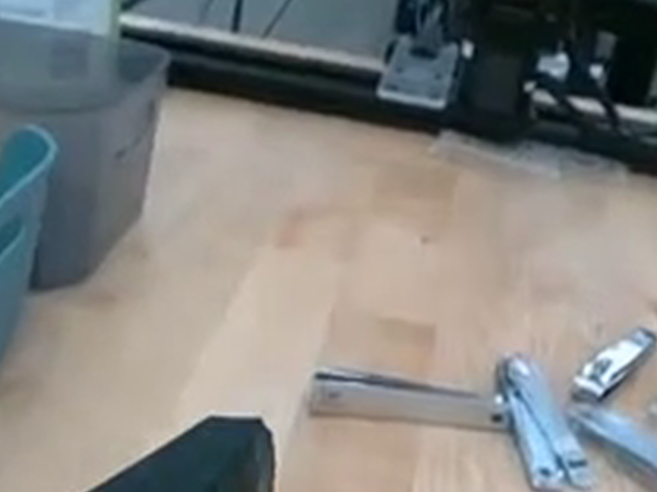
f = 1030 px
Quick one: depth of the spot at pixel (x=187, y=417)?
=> Roughly 38.9 centimetres
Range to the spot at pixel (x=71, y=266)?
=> Roughly 46.2 centimetres
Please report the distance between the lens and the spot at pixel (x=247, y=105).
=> Roughly 73.5 centimetres
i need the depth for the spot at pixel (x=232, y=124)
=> Roughly 69.6 centimetres
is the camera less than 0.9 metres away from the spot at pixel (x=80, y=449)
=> Yep
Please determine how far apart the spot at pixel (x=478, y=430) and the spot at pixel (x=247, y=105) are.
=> Roughly 39.3 centimetres
